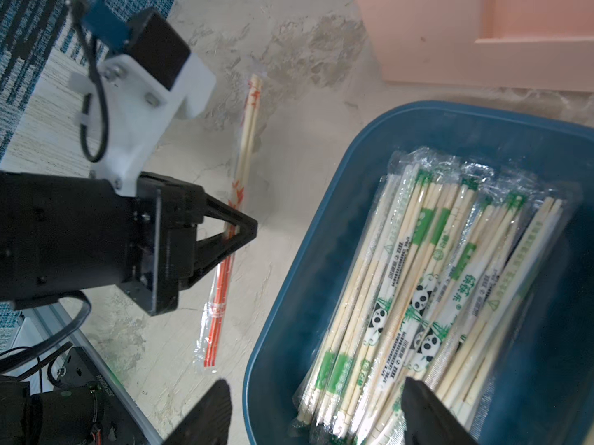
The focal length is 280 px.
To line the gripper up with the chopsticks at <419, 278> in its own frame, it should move 7.5 cm to the right and 2.6 cm down.
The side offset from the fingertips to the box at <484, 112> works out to 9.7 cm to the right.
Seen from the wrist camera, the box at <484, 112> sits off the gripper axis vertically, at 8.0 cm up.
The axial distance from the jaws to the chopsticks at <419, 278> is 11.5 cm.
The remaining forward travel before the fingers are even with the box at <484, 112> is 11.7 cm.
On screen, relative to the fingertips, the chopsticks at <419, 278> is higher.
